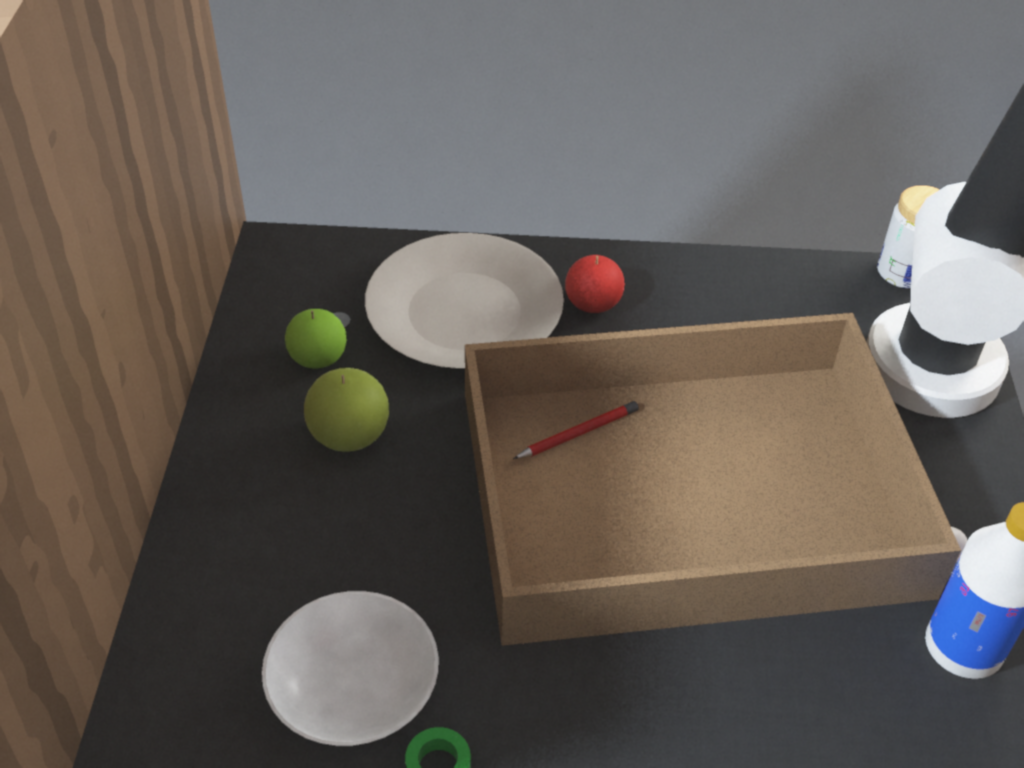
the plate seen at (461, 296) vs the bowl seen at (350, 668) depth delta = 0.32 meters.
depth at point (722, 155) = 2.98 meters.
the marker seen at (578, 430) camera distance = 1.27 meters.
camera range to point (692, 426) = 1.29 meters.
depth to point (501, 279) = 1.43 meters.
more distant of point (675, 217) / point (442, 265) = Point (675, 217).
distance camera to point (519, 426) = 1.29 meters.
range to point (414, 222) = 2.80 meters.
